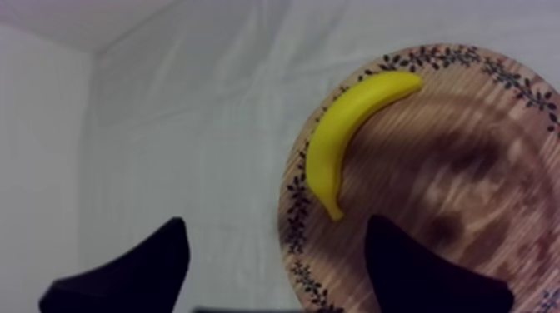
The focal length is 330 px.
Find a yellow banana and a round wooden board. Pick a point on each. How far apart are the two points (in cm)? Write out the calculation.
Yellow banana: at (350, 133), depth ≈ 28.0 cm
Round wooden board: at (467, 175), depth ≈ 25.0 cm
Offset across the image ≈ 10.7 cm
Depth offset = 28.0 − 25.0 = 3.0 cm
Straight-line distance = √(offset across the image² + depth offset²) = √(10.7² + 3.0²) = 11.1 cm
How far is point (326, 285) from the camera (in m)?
0.296
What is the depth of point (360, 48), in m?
0.320
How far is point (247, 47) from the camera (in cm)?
39.9
